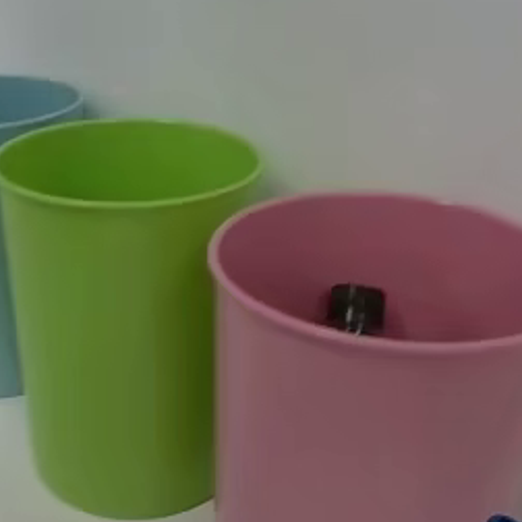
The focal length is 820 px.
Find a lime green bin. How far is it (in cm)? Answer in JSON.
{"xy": [104, 251], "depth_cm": 43.1}
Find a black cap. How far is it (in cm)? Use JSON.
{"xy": [357, 309], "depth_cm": 45.1}
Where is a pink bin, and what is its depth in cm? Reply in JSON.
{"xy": [353, 512], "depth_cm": 34.0}
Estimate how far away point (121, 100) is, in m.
0.63
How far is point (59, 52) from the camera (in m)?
0.66
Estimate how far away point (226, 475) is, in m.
0.39
